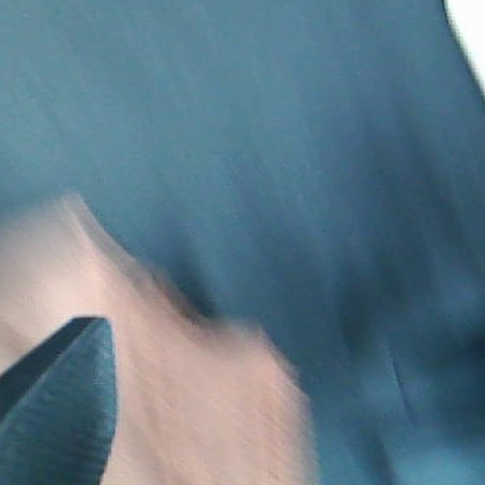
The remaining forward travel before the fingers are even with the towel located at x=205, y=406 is 126mm.
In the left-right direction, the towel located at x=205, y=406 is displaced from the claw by 39mm to the left.
